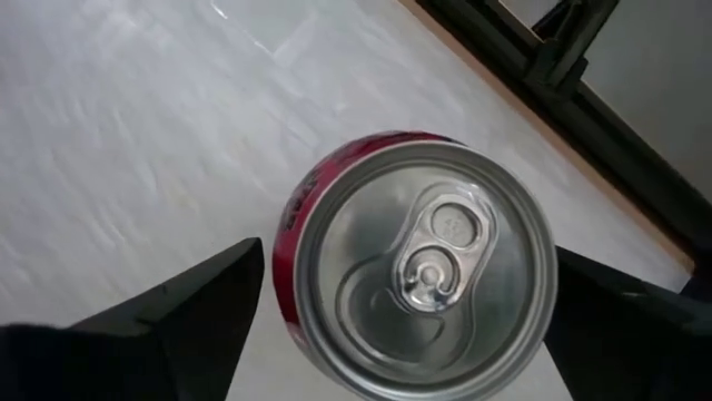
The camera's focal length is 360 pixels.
- How far is the spot at [114, 236] from where the picture was taken?
- 18.5 centimeters
- Give a pixel on the red can, and its distance along the optical axis in centimetres.
- [417, 262], 7.5 centimeters
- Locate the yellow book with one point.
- not found
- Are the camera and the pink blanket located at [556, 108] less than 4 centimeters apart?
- pink blanket not found
